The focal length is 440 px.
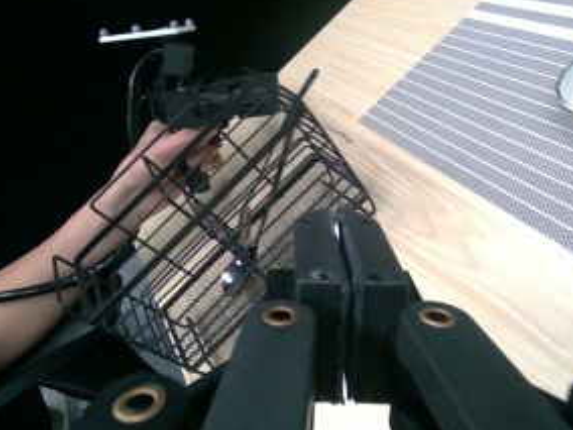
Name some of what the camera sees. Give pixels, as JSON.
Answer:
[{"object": "basket", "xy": [194, 243]}]

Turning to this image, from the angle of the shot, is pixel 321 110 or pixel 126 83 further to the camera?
pixel 126 83

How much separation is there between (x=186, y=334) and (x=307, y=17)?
1.039m

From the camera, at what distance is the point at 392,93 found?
43.6 centimetres

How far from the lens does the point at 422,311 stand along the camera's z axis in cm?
7.2

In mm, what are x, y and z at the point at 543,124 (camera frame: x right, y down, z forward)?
(193, -68, 326)

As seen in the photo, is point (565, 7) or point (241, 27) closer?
point (565, 7)

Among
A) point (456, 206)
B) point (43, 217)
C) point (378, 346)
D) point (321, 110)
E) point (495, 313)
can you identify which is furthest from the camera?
point (43, 217)

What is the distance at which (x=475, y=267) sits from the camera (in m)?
0.298

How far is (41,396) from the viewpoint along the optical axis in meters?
1.167

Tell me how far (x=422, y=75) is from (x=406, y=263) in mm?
203

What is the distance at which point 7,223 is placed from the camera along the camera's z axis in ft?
3.764

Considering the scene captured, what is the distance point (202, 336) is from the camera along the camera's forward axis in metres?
0.392

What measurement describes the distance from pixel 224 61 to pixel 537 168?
987 millimetres

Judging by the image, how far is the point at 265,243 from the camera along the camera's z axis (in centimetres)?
41.7

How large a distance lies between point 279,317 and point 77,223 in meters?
0.422

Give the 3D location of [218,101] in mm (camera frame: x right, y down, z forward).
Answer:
(-59, -99, 384)

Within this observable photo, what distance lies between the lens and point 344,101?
0.473 m
